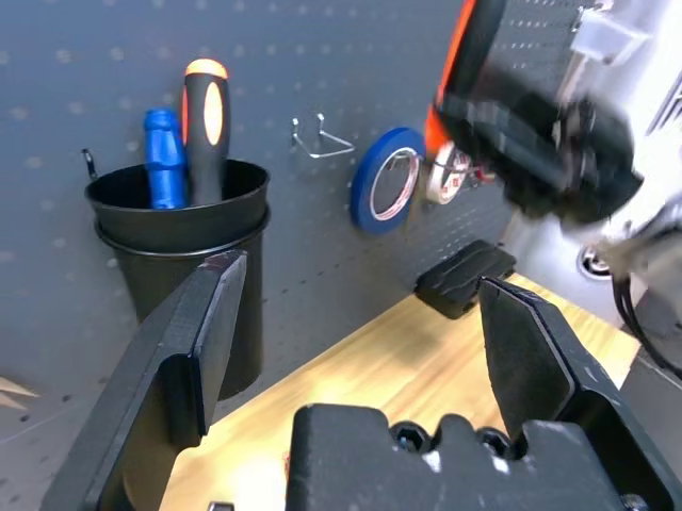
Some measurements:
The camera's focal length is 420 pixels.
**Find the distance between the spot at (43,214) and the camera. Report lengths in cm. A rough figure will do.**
22 cm.

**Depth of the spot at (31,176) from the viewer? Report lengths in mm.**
210 mm.

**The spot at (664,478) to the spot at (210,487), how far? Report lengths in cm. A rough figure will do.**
41 cm.

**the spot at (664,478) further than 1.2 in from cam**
Yes.

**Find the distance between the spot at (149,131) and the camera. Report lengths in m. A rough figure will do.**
0.21 m.

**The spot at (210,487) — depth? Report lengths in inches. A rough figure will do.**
15 in.

